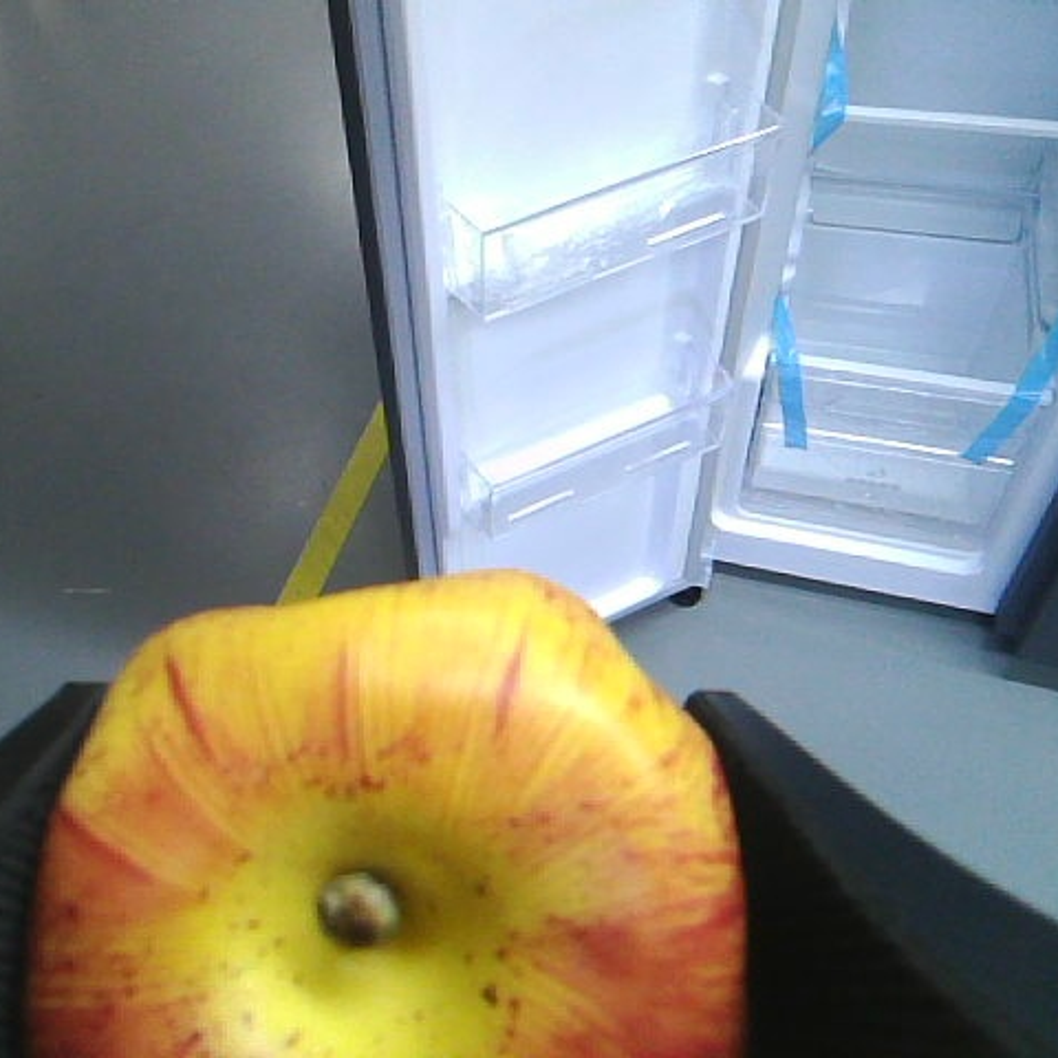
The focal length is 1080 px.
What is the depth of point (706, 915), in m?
0.088
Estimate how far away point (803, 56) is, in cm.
92.9
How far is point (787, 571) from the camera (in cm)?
145.9
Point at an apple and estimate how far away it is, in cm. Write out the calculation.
Location: (400, 821)
Opposite edges: (54, 814), (730, 814)
Apparent size = 730 - 54 = 676 px
Actual size ≈ 5.7 cm
Depth = focal length · actual size / apparent size = 1080 · 5.7 / 676 = 9.1 cm
